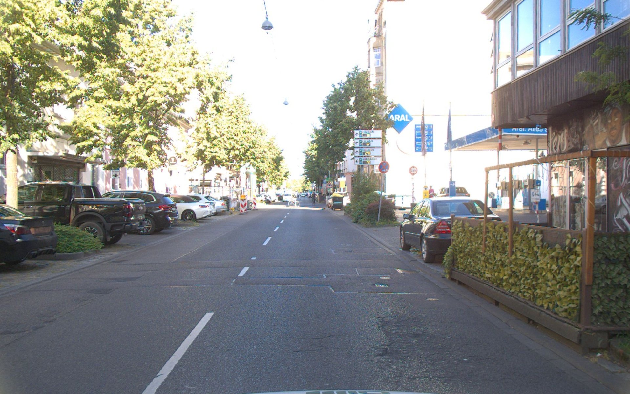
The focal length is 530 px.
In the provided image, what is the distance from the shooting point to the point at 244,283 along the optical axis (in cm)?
916

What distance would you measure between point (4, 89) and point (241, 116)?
125ft

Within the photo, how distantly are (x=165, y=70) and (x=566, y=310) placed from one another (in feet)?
72.9

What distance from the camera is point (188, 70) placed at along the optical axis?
22.0 meters

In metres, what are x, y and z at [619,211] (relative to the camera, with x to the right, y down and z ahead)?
(7.06, 0.40, 12.50)

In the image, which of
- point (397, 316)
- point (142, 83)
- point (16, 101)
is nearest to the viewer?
point (397, 316)

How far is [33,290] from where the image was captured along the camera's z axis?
356 inches

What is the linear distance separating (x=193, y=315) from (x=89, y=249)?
8.16 m

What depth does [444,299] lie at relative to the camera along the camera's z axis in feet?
26.4

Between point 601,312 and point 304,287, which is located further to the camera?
point 304,287

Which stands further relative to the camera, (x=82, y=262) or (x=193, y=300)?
(x=82, y=262)

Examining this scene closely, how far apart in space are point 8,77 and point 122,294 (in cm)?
835

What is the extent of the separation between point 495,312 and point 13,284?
323 inches

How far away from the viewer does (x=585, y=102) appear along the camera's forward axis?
13513 millimetres

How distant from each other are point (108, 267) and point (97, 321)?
5.66m

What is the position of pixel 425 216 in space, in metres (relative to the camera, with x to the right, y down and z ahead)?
(2.50, 0.51, 12.56)

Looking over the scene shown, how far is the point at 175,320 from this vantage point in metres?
6.56

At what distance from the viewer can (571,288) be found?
219 inches

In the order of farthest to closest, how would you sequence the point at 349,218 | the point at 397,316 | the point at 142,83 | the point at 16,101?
the point at 349,218
the point at 142,83
the point at 16,101
the point at 397,316

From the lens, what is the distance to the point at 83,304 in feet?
25.1

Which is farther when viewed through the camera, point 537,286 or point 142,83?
point 142,83

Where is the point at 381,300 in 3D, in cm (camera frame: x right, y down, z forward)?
(89, 149, 778)

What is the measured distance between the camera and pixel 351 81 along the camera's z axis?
3670 cm
